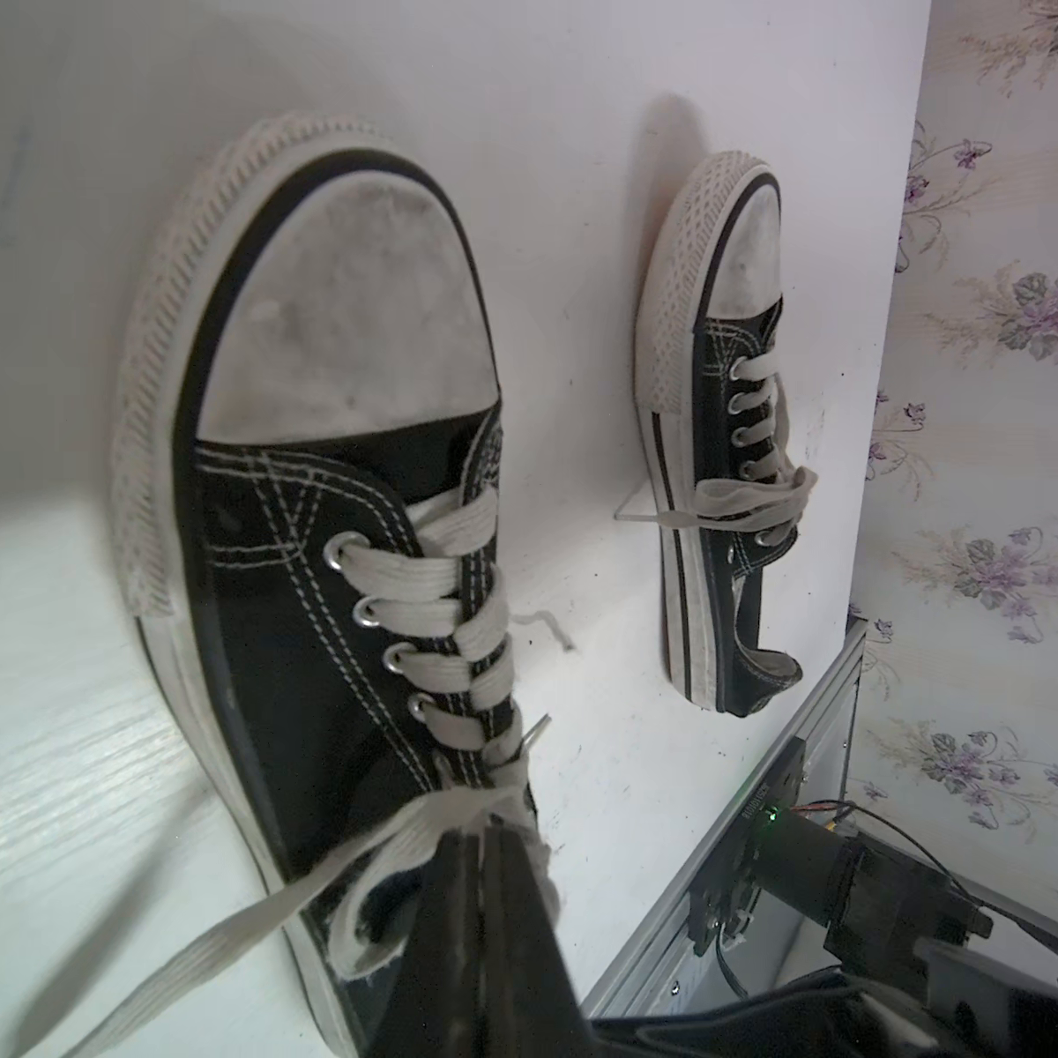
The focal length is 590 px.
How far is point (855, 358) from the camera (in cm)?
47.1
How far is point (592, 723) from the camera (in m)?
0.284
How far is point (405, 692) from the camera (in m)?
0.152
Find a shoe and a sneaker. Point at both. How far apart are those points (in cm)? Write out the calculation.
Shoe: pixel (731, 490), depth: about 25.4 cm
Sneaker: pixel (308, 391), depth: about 11.0 cm
Difference in the image plane: about 13.8 cm
Depth difference = 25.4 - 11.0 = 14.4 cm
Straight-line distance = sqrt(difference in the image plane^2 + depth difference^2) = sqrt(13.8^2 + 14.4^2) = 19.9 cm
